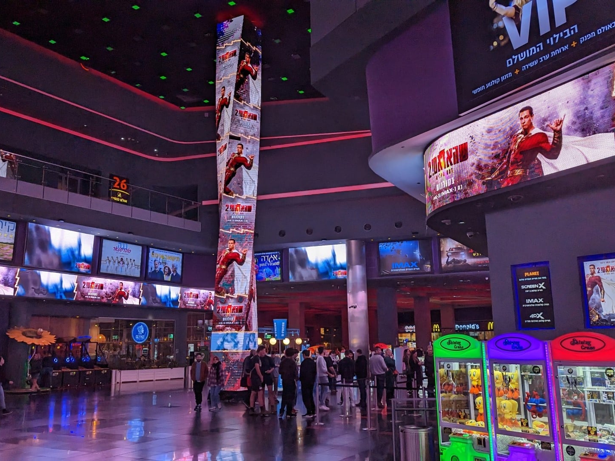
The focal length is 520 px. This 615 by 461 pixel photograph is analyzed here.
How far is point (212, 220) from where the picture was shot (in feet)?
79.8

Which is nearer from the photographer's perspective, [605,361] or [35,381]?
[605,361]

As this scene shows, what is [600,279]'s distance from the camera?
6.55 meters

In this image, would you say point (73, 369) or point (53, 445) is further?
point (73, 369)

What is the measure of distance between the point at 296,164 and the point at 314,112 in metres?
2.60

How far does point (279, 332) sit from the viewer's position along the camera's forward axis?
23348 mm

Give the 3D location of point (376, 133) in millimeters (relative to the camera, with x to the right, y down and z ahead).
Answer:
(1171, -1638, 8804)

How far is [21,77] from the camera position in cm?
1727

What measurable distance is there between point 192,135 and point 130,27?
24.0 feet

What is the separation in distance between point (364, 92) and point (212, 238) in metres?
14.7

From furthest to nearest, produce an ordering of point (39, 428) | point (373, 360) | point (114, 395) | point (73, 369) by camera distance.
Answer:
1. point (73, 369)
2. point (114, 395)
3. point (373, 360)
4. point (39, 428)

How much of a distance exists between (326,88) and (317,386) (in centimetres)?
637

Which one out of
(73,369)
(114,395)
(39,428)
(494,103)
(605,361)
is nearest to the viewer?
(605,361)

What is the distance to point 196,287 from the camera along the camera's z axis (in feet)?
82.8

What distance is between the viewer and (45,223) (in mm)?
18418

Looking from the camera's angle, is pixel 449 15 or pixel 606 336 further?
pixel 449 15

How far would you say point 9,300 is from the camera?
18.6 metres

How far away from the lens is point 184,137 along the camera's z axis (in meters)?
23.2

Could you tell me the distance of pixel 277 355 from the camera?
20193 mm

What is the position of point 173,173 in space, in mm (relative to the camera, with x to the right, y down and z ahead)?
(-6562, -2805, 25084)

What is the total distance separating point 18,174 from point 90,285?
5267 millimetres

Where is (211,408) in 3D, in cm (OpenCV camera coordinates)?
(-241, 447, 1291)

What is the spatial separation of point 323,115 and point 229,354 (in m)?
11.2
